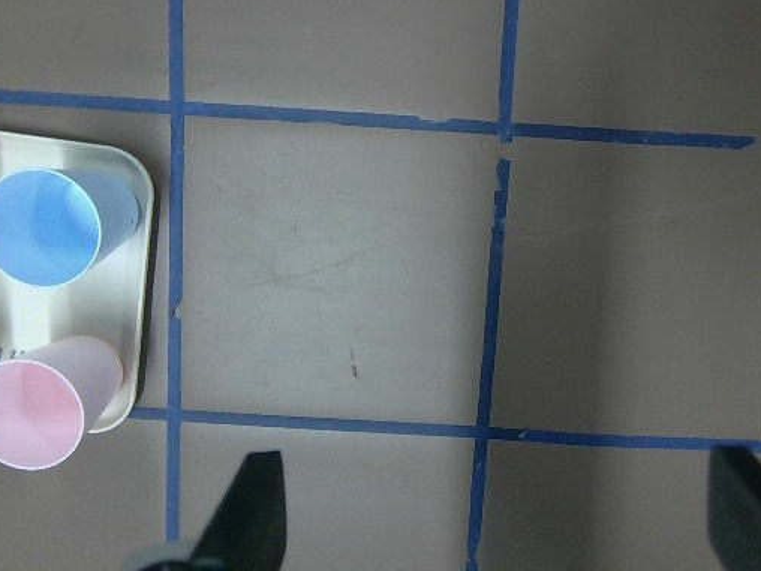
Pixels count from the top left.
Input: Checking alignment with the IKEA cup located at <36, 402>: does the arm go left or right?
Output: left
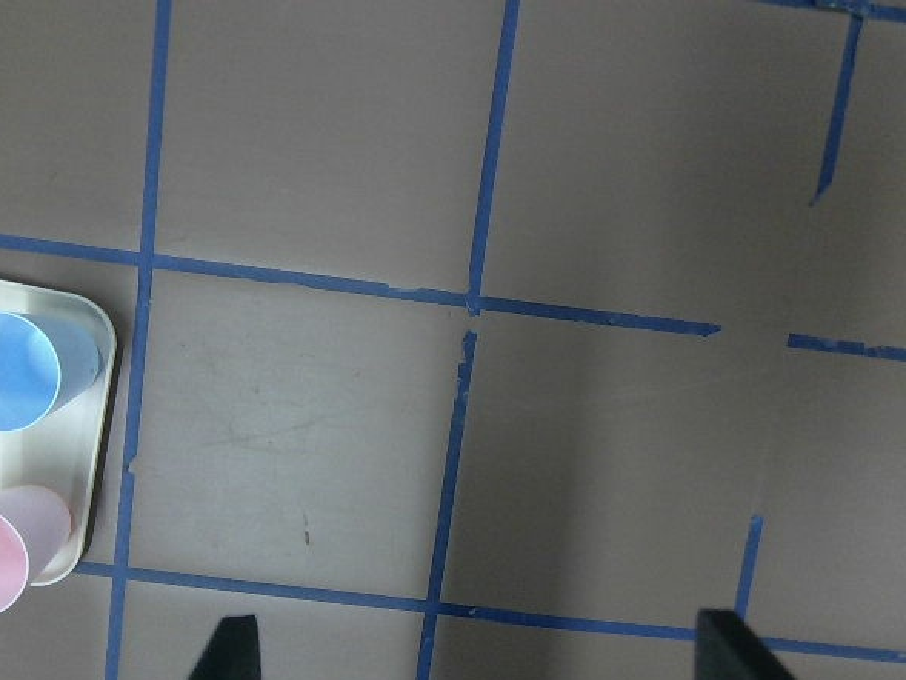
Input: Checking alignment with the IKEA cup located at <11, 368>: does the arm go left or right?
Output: left
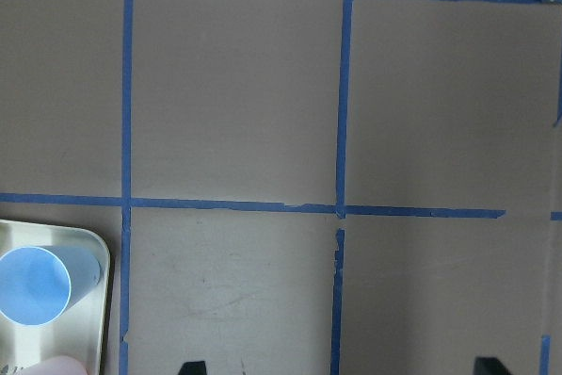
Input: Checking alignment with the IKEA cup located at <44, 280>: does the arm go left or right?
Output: left
